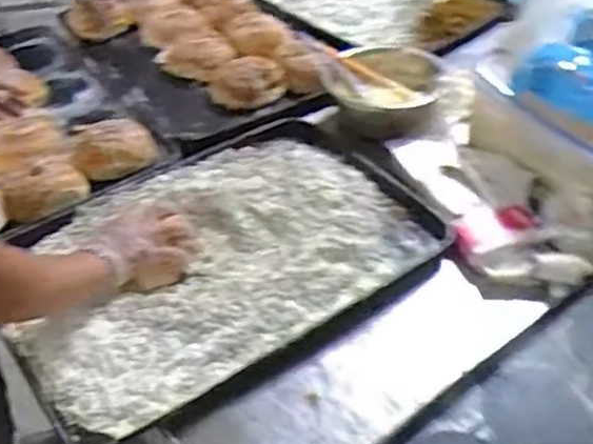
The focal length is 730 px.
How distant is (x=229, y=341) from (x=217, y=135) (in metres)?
0.428

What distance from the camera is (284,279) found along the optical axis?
97.4cm

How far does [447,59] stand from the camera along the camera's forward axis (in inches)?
56.44

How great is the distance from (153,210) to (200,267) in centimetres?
10.4

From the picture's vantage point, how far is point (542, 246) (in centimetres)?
100.8

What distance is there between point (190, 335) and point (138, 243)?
5.55 inches

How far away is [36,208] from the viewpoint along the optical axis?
1056 mm

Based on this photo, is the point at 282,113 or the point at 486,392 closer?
the point at 486,392

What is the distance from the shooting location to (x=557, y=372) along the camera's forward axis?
890 mm

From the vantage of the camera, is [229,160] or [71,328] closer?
[71,328]

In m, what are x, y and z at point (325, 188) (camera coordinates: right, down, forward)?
(0.044, -0.049, 1.081)

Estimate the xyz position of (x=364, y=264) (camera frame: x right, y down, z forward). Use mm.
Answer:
(92, 57, 988)

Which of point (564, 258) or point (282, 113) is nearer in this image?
point (564, 258)

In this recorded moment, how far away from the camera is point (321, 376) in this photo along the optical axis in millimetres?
889

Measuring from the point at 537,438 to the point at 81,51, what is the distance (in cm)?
108.6

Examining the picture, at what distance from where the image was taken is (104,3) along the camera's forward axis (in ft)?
4.570

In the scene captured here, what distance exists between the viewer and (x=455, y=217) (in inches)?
40.82

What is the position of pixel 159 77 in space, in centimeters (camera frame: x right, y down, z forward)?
(-25.5, -27.0, 135.0)

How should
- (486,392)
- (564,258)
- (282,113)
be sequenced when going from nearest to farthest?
1. (486,392)
2. (564,258)
3. (282,113)

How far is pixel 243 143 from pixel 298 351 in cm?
42.4

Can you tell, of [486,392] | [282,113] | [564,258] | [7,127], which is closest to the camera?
[486,392]

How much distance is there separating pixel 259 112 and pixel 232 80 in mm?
78

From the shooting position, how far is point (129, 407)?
0.839m
